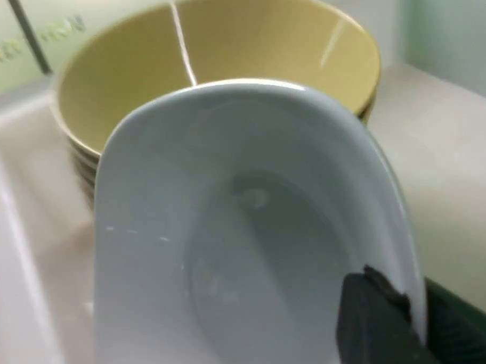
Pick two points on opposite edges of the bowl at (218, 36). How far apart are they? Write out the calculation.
Real size ≈ 21.2 cm
Edge pixels: (57, 93), (373, 39)
Apparent size = √((373 − 57)² + (93 − 39)²) = 321 px
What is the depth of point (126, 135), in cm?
15.7
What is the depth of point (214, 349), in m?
0.173
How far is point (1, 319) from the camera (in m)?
0.257
